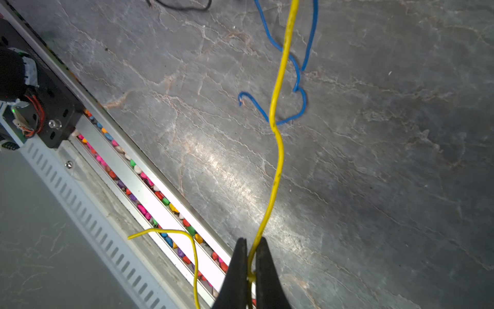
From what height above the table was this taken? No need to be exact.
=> Roughly 17 cm
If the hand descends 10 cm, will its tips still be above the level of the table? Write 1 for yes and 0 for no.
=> 0
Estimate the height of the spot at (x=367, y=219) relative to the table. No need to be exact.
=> Roughly 0 cm
